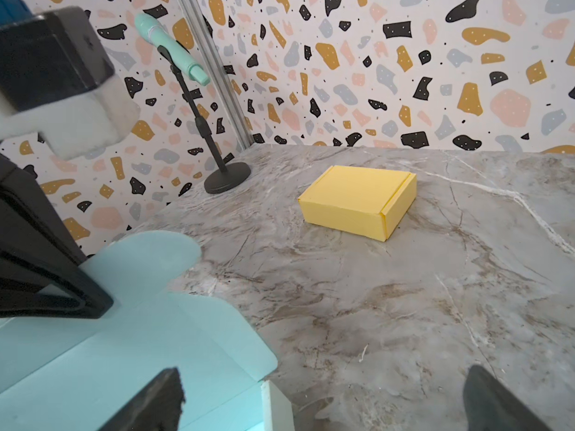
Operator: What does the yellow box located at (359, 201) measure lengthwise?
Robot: 156 millimetres
